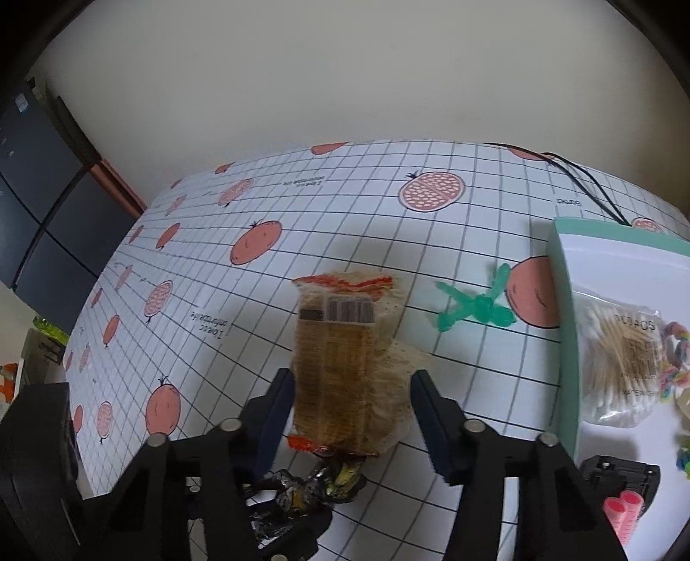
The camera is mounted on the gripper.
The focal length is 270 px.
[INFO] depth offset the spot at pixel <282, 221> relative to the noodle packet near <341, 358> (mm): 167
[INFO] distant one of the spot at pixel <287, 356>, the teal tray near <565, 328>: spot at pixel <287, 356>
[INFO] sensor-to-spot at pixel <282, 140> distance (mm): 466
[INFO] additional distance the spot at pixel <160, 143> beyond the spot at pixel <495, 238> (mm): 422
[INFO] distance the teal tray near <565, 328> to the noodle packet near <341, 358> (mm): 137
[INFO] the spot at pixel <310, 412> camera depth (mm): 123
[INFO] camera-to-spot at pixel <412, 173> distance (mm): 259
